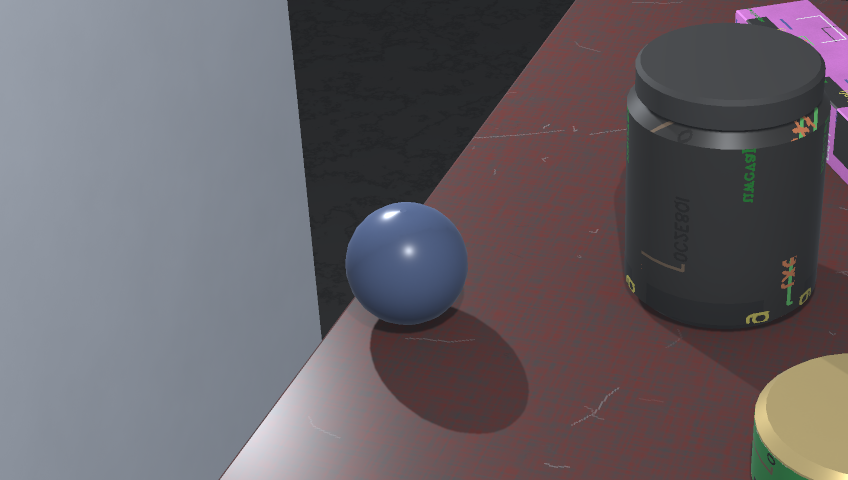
What's the camera depth reading for the spot at pixel (802, 352) (mm)? No need to be exact.
=> 719
Out of the spot at pixel (231, 109) and the spot at pixel (439, 419), which one is the farther away?
=> spot at pixel (231, 109)
Depth to the ball seen at (406, 263), please. Give it in mm. No need to be exact.
=> 717
How far away from the viewer does the jar seen at (725, 174) sit (mm)? No need to be exact.
=> 689
Compare the depth of the spot at pixel (838, 445) and the spot at pixel (327, 44); which is closer to the camera?
=> spot at pixel (838, 445)
Please tell me the depth of the spot at pixel (806, 223) as seen from the camera. Give it in mm. No need to be exact.
=> 716
